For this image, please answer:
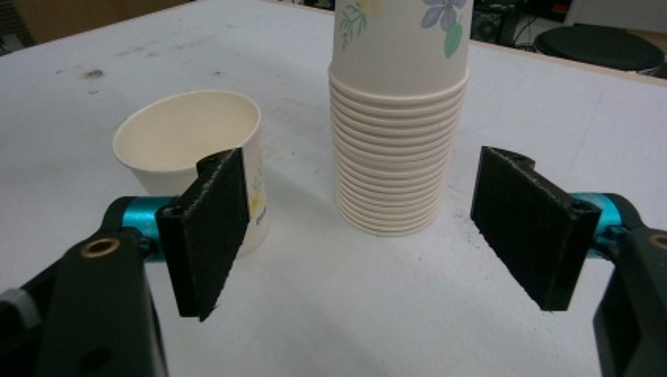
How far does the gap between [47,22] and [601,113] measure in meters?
2.001

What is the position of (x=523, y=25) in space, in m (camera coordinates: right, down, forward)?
(1.133, -0.970, 2.026)

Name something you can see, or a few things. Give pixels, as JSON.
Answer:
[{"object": "single cup", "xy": [191, 168]}]

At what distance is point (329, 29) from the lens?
0.505 m

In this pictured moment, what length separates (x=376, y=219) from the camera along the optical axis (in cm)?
20.7

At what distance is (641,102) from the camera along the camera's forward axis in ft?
1.046

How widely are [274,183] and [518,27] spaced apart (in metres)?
2.108

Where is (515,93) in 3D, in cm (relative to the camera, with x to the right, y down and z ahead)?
(18.3, -9.5, 34.1)

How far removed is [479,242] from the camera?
209 mm

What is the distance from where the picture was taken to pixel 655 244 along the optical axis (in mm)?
66

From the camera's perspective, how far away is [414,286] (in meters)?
0.188

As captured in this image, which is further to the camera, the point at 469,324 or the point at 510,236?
the point at 469,324

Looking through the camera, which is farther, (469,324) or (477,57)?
(477,57)

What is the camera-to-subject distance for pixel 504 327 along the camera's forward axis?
0.556 feet

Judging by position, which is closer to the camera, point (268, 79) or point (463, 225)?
point (463, 225)

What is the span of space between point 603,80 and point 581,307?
292mm

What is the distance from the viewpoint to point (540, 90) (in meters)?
0.345

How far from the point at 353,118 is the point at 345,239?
7.9 centimetres
